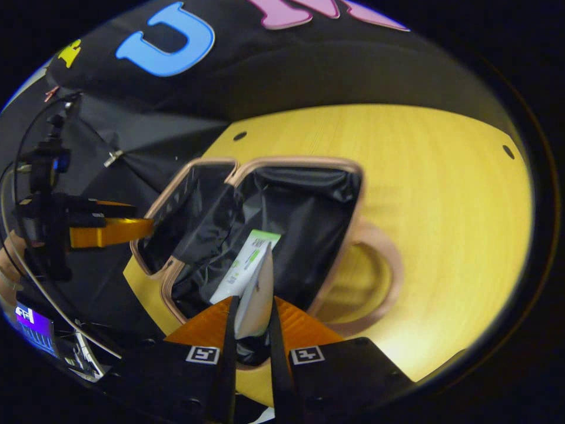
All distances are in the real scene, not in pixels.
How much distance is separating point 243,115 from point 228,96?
0.118 m

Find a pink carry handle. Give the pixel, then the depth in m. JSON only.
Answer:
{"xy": [384, 276], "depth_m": 0.204}

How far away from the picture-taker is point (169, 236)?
0.370 metres

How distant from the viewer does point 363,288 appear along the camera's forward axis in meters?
0.208

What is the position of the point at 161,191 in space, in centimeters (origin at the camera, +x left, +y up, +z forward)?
(51.7, 10.5, 68.3)

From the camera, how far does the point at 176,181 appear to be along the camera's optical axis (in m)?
0.402

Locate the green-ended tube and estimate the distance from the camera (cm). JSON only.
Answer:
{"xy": [242, 265], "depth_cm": 25.8}

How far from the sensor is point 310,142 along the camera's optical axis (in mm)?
417

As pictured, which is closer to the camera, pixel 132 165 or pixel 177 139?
pixel 132 165

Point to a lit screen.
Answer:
(31, 325)

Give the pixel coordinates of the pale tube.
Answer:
(261, 292)

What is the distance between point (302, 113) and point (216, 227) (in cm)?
47.4

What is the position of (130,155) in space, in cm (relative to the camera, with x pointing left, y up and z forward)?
(57.9, 26.3, 52.1)

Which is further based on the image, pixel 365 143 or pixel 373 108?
pixel 373 108

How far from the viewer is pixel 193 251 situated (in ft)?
0.865

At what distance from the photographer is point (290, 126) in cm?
49.2

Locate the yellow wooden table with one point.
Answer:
(448, 195)

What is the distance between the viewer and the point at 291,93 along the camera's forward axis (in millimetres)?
457

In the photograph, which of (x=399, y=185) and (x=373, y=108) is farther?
(x=373, y=108)

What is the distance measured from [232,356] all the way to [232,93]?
0.669m

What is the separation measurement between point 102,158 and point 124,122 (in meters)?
0.197

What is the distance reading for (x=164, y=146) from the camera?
0.615 m
